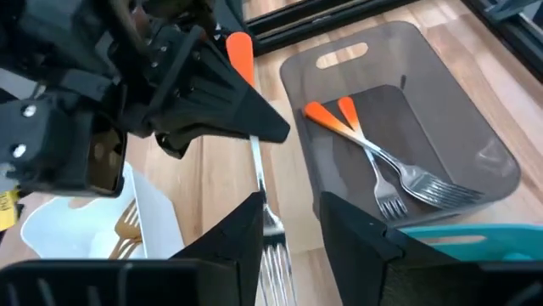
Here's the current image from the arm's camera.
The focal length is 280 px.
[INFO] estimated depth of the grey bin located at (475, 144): 26.9 cm
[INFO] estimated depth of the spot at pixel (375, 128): 30.8 cm
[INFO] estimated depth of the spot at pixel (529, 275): 3.6 cm
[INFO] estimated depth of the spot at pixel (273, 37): 42.4 cm
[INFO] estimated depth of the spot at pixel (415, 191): 25.7 cm
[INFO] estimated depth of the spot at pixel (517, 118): 27.0 cm
